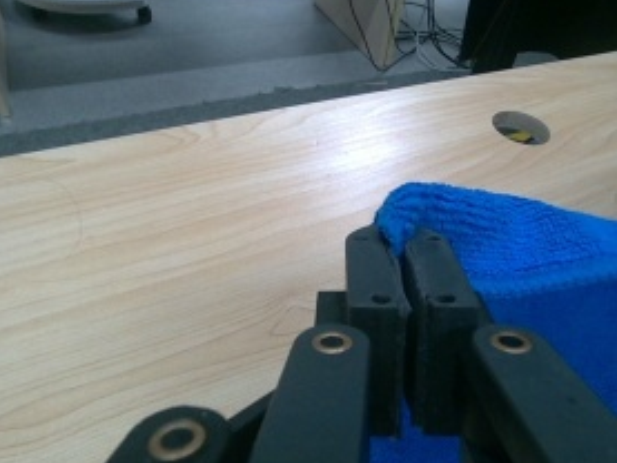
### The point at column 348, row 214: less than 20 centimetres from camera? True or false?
False

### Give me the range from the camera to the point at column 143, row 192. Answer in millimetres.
305 millimetres

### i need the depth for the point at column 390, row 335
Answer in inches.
3.1 inches

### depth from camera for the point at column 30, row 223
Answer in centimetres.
28.1 centimetres

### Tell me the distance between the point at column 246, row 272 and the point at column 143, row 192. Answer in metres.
0.090 metres

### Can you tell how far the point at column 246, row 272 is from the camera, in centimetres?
26.7 centimetres

